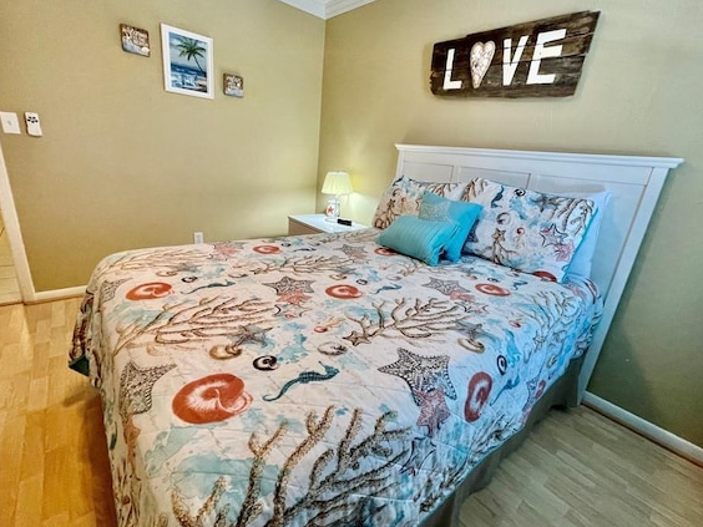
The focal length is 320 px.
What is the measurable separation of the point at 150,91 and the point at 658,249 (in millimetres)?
3240

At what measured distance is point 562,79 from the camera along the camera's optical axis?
5.50ft

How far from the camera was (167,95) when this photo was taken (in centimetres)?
238

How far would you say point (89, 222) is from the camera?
232 centimetres

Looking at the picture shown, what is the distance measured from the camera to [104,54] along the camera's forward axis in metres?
2.09

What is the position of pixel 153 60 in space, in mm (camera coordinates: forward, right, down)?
(2267, -1405, -1450)

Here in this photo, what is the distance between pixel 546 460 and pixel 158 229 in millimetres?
2940

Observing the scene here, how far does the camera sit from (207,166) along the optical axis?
8.92 feet

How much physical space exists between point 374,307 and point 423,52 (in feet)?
6.95

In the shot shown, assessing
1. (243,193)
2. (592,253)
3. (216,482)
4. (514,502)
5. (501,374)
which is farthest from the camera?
(243,193)

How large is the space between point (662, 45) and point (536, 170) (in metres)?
0.69

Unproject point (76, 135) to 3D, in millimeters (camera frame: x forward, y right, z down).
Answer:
(2128, -1822, -855)

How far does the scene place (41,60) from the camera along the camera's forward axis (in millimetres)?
1924

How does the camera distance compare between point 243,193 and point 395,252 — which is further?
point 243,193

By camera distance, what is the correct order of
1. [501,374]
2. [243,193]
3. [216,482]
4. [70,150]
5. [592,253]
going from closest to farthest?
[216,482] < [501,374] < [592,253] < [70,150] < [243,193]

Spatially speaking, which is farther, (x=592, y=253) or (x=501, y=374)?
(x=592, y=253)

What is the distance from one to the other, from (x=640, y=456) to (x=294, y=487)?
1769mm

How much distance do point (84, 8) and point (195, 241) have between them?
167 centimetres

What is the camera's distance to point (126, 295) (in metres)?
1.04

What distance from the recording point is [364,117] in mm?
2799

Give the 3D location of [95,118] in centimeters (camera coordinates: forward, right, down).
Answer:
(217, -173, -98)

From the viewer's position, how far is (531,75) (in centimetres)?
178

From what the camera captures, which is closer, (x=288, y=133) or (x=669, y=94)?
(x=669, y=94)
